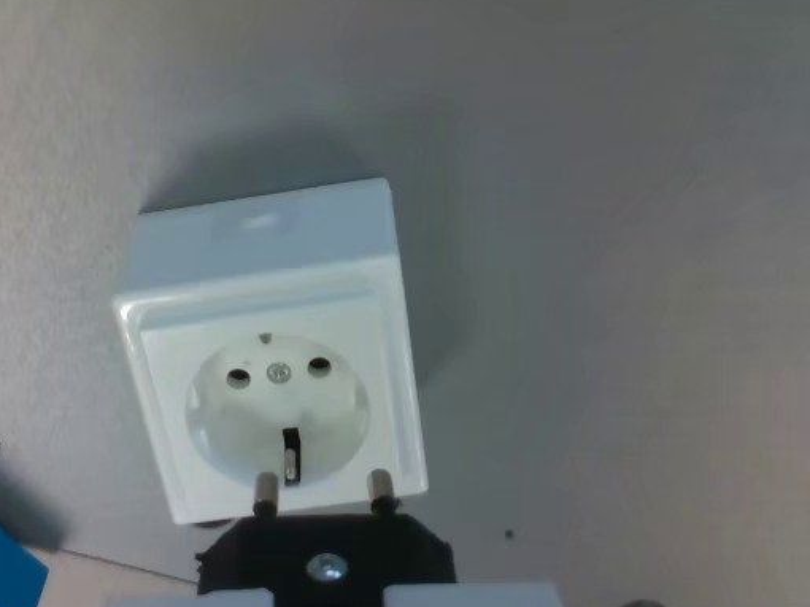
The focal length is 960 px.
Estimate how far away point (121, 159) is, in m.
0.231
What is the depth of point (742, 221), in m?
0.238
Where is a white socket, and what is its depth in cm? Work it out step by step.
Location: (261, 312)
Opposite edges: (133, 372), (407, 335)
Apparent size = √((407 − 133)² + (372 − 335)²) = 276 px
Real size ≈ 5.9 cm
Depth = focal length × real size ÷ apparent size = 960 × 5.9 ÷ 276 = 20.5 cm
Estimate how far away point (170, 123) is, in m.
0.227
